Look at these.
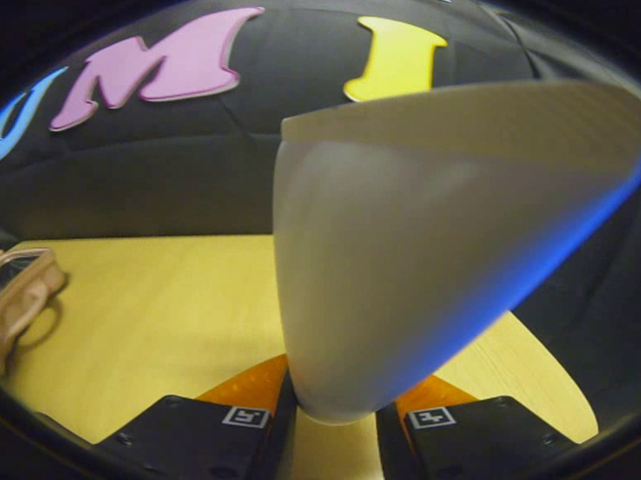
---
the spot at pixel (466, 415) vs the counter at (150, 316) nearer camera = the spot at pixel (466, 415)
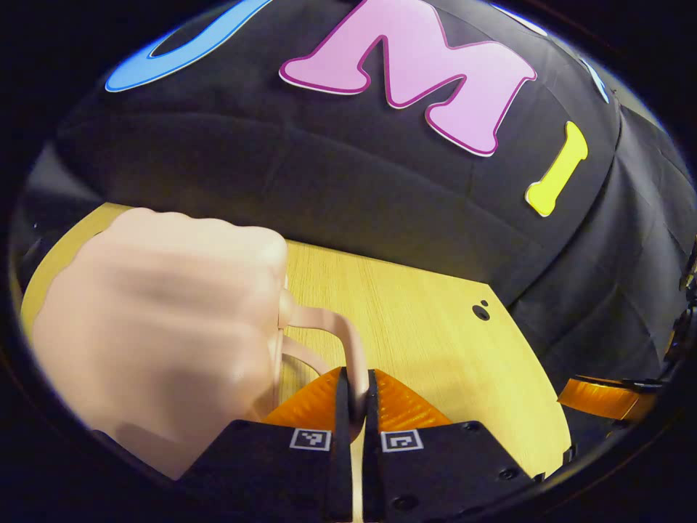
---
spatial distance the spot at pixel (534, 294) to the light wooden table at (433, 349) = 24.3 inches
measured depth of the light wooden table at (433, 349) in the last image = 15.8 inches
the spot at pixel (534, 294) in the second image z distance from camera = 26.8 inches
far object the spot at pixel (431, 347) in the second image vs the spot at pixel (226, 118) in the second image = the spot at pixel (431, 347) in the second image
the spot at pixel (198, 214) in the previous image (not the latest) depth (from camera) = 16.3 inches
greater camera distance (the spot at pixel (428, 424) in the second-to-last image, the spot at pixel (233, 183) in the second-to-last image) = the spot at pixel (233, 183) in the second-to-last image
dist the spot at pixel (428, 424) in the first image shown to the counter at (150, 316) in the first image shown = 9.8 inches
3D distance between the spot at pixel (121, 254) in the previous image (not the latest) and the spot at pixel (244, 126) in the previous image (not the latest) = 12.3 inches
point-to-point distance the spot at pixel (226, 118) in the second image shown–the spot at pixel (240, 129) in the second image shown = 1.2 inches
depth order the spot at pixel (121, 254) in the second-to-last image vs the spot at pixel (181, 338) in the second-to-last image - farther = the spot at pixel (121, 254) in the second-to-last image
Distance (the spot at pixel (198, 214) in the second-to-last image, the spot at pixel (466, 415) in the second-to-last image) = 18.5 inches
